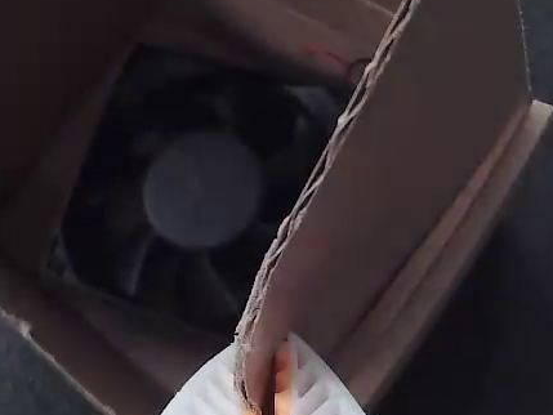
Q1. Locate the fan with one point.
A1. 201,195

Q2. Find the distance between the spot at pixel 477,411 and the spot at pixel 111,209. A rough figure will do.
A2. 152 mm

